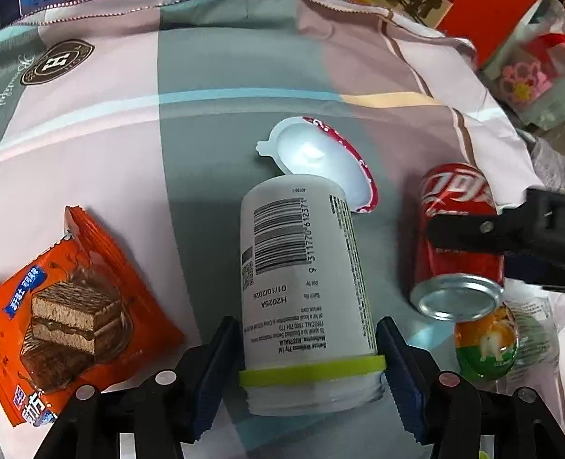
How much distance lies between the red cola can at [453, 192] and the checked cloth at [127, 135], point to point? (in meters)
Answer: Close to 0.207 m.
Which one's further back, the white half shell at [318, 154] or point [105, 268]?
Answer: The white half shell at [318, 154] is farther.
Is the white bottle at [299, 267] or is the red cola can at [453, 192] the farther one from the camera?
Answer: The red cola can is farther.
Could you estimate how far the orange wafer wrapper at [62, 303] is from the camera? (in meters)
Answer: It's 0.078 m away.
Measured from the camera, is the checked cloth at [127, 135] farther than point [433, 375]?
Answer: yes
